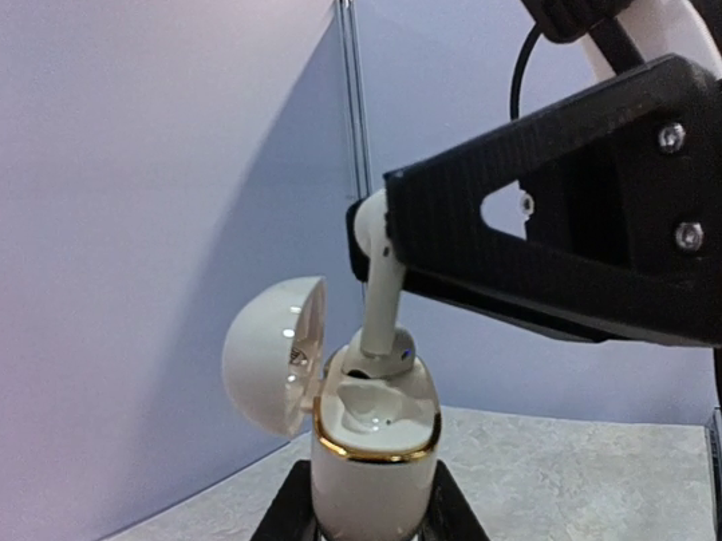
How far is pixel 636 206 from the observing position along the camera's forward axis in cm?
8.2

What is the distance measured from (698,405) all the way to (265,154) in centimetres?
92.2

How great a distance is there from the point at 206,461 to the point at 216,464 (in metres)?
0.021

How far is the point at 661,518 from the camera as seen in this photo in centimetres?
42.9

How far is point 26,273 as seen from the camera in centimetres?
46.4

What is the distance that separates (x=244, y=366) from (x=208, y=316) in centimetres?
66.2

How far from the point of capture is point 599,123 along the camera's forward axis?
0.228 ft

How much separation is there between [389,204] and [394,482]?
0.146 feet

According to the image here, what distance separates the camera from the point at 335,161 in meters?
0.958

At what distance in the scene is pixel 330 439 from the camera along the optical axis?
70 millimetres

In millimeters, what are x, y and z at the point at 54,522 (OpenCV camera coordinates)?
(-414, 348, 459)

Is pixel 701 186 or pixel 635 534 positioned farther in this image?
pixel 635 534

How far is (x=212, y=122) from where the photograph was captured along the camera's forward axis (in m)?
0.697

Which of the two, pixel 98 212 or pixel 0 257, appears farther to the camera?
pixel 98 212

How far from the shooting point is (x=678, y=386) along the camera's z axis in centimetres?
67.2

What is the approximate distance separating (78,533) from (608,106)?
72.6 centimetres

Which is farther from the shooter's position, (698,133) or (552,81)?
(552,81)

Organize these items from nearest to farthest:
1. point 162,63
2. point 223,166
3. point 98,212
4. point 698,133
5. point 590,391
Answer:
point 698,133 < point 98,212 < point 162,63 < point 223,166 < point 590,391

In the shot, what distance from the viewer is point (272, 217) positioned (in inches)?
31.90

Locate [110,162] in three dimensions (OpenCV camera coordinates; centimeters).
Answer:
(-34.9, -14.6, 55.7)

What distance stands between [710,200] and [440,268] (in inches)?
2.33

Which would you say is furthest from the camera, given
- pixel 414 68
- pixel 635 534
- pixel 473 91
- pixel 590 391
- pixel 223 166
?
pixel 414 68

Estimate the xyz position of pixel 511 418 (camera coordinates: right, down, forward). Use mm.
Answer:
(280, 280, 797)
